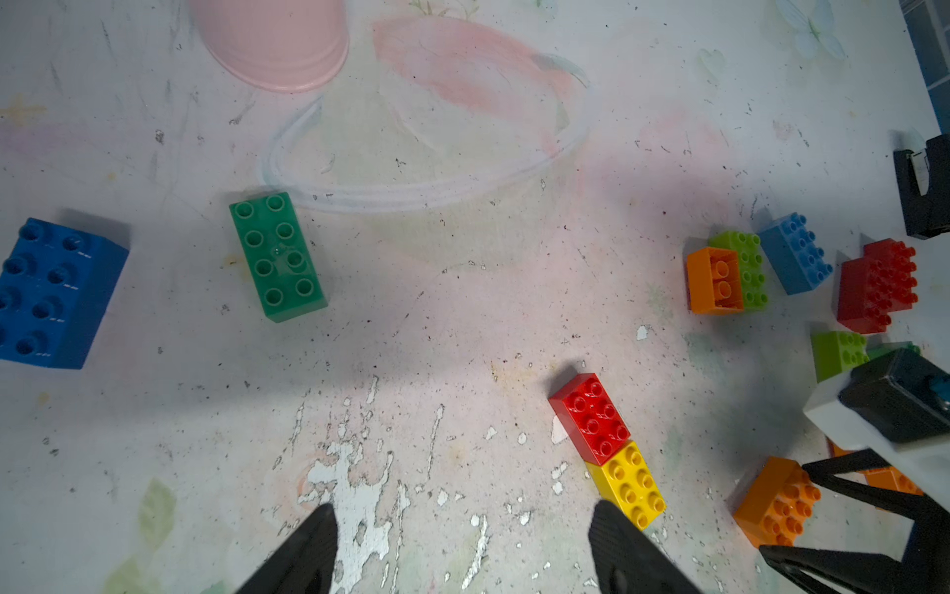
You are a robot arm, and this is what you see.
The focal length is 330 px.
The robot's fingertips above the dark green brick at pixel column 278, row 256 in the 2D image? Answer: No.
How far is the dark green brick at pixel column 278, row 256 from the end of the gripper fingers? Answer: 16.5 cm.
